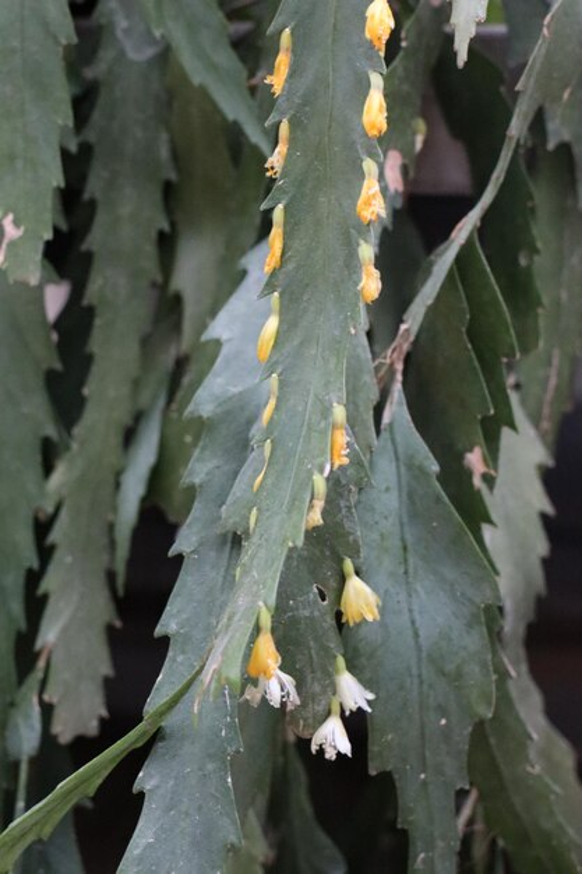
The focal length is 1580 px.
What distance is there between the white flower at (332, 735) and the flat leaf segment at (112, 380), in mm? around 177 millimeters
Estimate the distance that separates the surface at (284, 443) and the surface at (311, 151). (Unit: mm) around 70 millimeters
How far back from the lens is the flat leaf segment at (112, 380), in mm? around 513 millimeters
